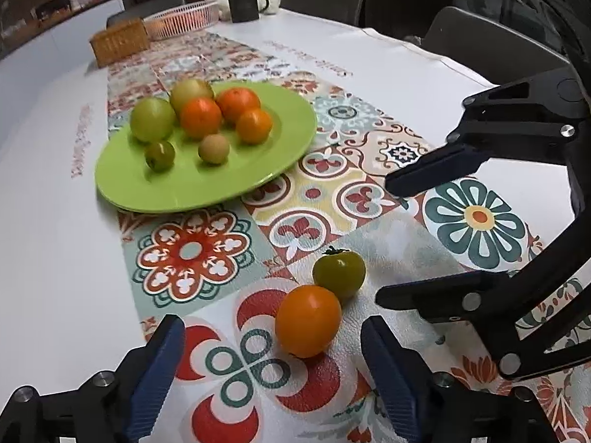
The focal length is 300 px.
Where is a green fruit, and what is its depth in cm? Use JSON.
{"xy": [339, 274], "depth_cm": 15.3}
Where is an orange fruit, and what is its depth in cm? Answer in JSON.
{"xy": [308, 321], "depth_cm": 13.5}
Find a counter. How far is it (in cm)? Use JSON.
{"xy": [67, 30], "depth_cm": 108.9}
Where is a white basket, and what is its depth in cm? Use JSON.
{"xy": [183, 19], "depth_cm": 65.3}
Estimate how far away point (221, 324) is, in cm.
16.6
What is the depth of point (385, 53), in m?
0.44
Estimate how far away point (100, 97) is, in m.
0.45
